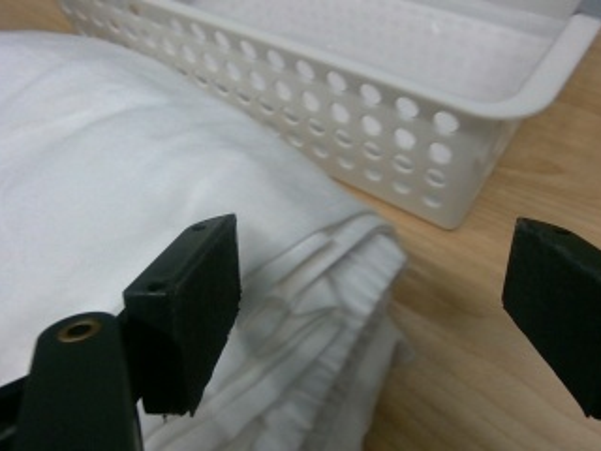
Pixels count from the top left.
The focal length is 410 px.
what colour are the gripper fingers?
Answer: black
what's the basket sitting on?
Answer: a wood-look surface
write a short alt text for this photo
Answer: A robot gripper hovers over a folded white cloth beside a white perforated basket on a wooden surface.
Which one is less deep in the scene, the spot at column 506, row 322 or the cloth at pixel column 76, row 188?
Answer: the cloth at pixel column 76, row 188
